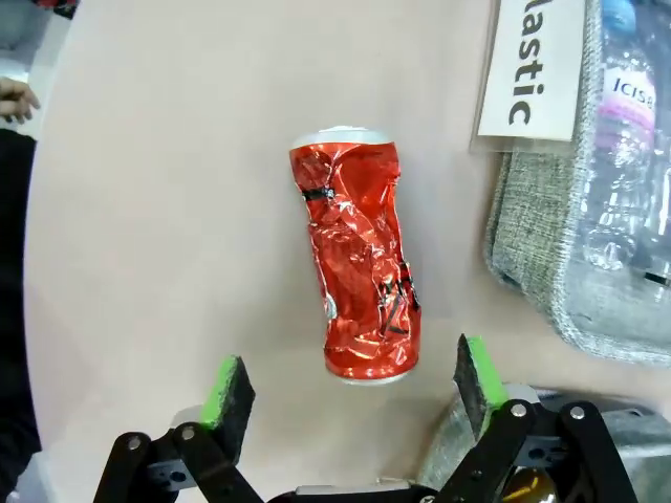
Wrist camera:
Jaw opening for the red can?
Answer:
0.043 m
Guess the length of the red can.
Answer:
0.122 m
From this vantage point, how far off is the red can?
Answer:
0.178 m
